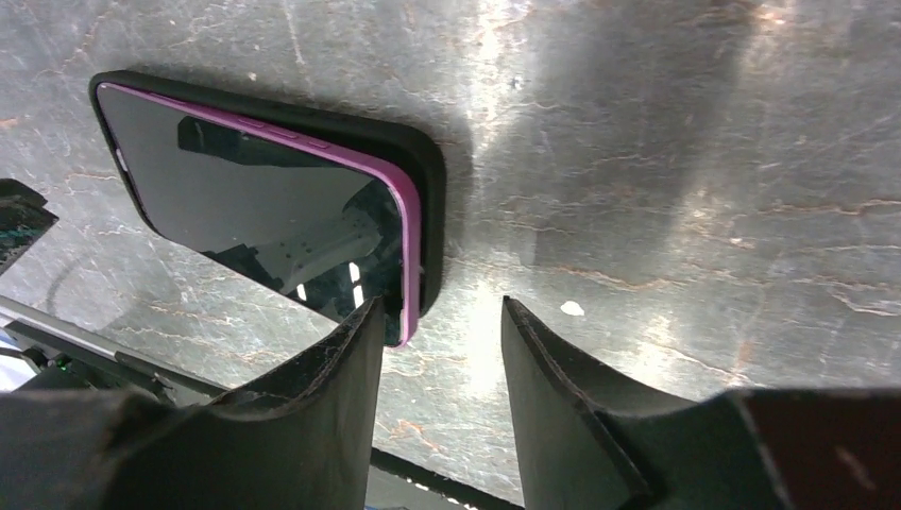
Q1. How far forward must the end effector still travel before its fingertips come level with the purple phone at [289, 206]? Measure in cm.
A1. 3.3 cm.

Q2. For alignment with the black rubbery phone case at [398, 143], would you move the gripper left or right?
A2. Left.

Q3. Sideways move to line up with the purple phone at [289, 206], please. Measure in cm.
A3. Left: 5.3 cm.

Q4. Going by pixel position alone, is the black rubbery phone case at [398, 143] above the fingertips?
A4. Yes.

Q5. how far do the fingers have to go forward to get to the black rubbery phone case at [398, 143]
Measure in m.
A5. 0.029 m.

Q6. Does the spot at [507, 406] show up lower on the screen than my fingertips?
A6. Yes.

